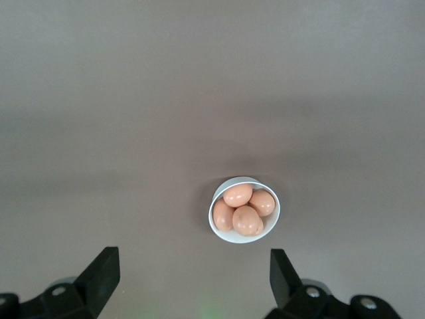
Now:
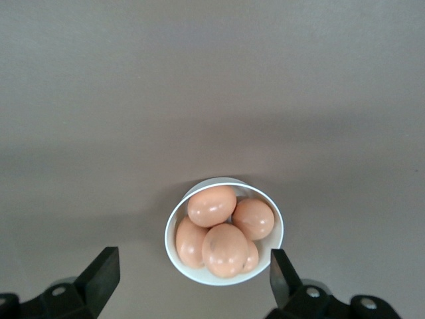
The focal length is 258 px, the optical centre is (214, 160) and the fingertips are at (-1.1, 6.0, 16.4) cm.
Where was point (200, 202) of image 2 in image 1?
[231, 192]
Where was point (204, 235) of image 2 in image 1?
[233, 212]
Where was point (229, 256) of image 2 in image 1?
[249, 224]
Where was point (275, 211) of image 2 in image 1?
[276, 200]
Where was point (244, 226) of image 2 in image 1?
[257, 207]
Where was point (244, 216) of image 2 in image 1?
[257, 202]
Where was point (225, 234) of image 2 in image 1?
[246, 211]
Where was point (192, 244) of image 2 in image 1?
[224, 217]
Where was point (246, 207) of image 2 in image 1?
[258, 196]
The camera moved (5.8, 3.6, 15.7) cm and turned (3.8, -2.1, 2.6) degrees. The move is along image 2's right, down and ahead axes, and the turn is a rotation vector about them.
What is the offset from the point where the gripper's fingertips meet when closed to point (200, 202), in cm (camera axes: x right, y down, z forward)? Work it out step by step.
In image 1: (231, 192)
Lens distortion: small
With the camera's turn undone = (231, 192) rotated by (-3.8, 2.1, -2.6) degrees = (243, 209)
Shift in x = 243 - 200 = 43 px
Pixels from centre = 243 - 214 = 29 px
Depth = (focal length · move right - pixels from centre · move ahead) / shift = (258 · 5.8 - 29 · 15.7) / 43 = (1496.4 - 455.3) / 43 = 1041.1 / 43 = 24.2 cm
Right of the camera = (x - centre x) · depth / focal length = (200 - 214) · 24.2 / 258 = -1.3 cm
Down from the camera = (y - centre y) · depth / focal length = (202 - 160) · 24.2 / 258 = 3.9 cm
From the fingertips = (right, down, depth) - fingertips = (-1.3, 3.9, 24.2) - (-1.1, 6.0, 16.4) = (-0.2, -2.1, 7.8) cm
Would the fingertips close on that exact spot? no
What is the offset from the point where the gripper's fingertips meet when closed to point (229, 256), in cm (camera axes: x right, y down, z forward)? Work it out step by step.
In image 1: (249, 224)
Lens distortion: small
With the camera's turn undone = (249, 224) rotated by (-3.8, 2.1, -2.6) degrees = (263, 241)
Shift in x = 263 - 229 = 34 px
Pixels from centre = 263 - 214 = 49 px
Depth = (focal length · move right - pixels from centre · move ahead) / shift = (258 · 5.8 - 49 · 15.7) / 34 = (1496.4 - 769.3) / 34 = 727.1 / 34 = 21.4 cm
Right of the camera = (x - centre x) · depth / focal length = (229 - 214) · 21.4 / 258 = 1.2 cm
Down from the camera = (y - centre y) · depth / focal length = (256 - 160) · 21.4 / 258 = 8.0 cm
From the fingertips = (right, down, depth) - fingertips = (1.2, 8.0, 21.4) - (-1.1, 6.0, 16.4) = (2.3, 2.0, 5.0) cm
Would the fingertips close on that exact spot? no
